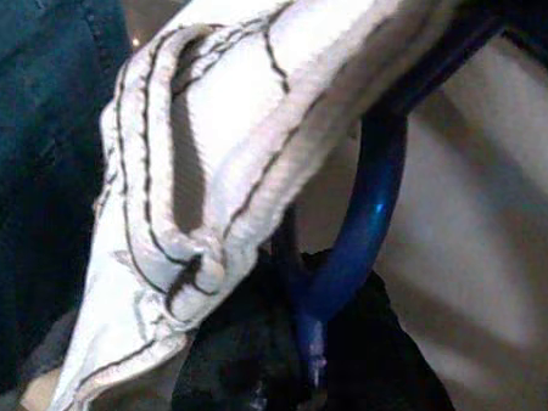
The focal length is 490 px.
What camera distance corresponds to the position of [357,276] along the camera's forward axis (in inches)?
2.52

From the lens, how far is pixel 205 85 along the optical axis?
0.067 m

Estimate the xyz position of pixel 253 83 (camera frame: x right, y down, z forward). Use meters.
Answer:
(-0.003, -0.015, 0.062)

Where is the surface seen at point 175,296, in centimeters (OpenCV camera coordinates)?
(-1.4, 1.3, 6.7)

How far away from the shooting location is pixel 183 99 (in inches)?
2.69

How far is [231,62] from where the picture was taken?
65 millimetres

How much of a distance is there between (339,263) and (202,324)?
0.070ft

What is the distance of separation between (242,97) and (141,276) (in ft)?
0.097

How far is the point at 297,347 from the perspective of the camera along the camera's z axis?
6.5 cm

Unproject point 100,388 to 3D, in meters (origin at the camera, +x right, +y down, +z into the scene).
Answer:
(-0.031, 0.033, 0.086)

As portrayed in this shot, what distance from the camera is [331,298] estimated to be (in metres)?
0.066

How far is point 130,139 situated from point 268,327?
32 mm

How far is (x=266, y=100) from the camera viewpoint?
0.061 m

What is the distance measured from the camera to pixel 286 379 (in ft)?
0.201

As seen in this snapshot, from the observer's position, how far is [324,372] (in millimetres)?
63

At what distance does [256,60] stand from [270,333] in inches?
1.38

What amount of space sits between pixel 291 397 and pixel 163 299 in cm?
2.2
